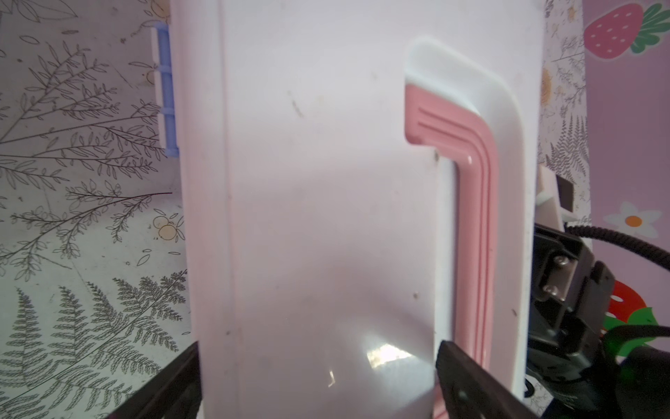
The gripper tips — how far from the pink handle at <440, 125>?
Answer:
9.3 cm
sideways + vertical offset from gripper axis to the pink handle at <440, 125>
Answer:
right: 4.3 cm, up: 7.8 cm
